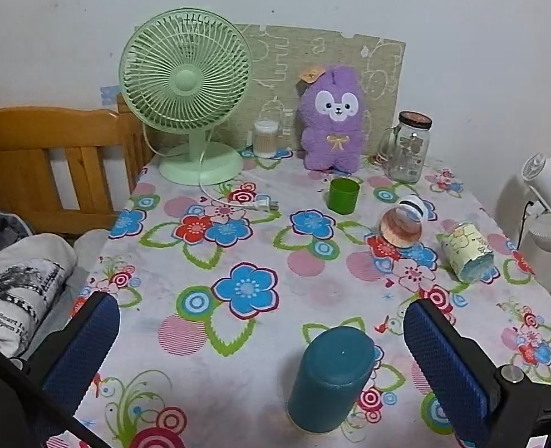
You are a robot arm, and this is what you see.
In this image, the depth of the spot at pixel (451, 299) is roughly 17.0 in.
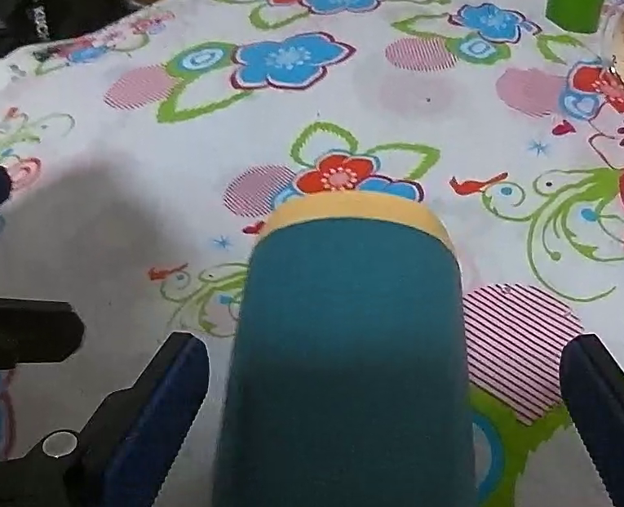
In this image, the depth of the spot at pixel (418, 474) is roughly 3.8 in.
